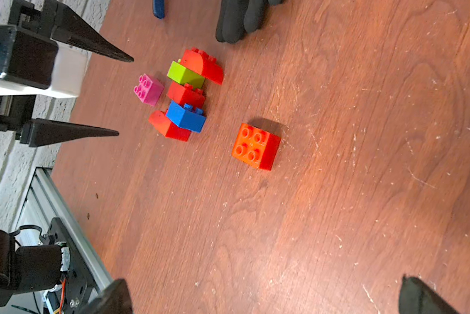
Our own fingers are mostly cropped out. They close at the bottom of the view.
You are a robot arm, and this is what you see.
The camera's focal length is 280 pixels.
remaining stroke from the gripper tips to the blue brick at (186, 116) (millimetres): 223
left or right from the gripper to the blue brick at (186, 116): left
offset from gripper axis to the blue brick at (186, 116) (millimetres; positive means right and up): (-92, -33)
